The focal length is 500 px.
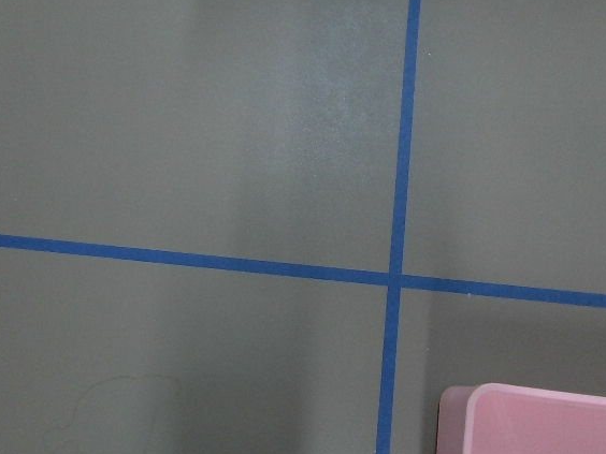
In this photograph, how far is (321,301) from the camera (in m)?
0.38

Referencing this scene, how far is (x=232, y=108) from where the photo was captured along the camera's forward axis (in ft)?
1.38

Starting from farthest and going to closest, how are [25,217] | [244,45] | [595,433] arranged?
[244,45] > [25,217] > [595,433]

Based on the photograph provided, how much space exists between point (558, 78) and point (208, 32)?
30.0 cm

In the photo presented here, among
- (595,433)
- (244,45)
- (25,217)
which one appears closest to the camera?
(595,433)

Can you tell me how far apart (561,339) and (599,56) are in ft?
0.79

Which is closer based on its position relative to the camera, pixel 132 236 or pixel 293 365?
pixel 293 365

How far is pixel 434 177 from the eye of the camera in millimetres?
401

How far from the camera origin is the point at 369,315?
1.242 ft

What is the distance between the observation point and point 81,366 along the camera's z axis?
0.38 meters

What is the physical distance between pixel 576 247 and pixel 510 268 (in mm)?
54

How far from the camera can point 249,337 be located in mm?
378

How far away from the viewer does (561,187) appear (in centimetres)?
39.6

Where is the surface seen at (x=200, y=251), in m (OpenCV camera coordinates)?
(-0.081, 0.020, 0.394)

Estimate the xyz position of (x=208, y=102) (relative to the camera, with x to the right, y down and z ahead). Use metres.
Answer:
(-0.080, -0.106, 0.422)

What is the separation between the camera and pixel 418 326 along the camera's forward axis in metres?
0.38

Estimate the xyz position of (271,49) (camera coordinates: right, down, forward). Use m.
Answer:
(-0.027, -0.153, 0.431)

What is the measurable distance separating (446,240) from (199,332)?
204 mm

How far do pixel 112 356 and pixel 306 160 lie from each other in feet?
0.71

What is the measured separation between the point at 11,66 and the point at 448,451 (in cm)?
46.4

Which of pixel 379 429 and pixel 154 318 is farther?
pixel 154 318

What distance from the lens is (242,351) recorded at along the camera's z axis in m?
0.38

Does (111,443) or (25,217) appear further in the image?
(25,217)
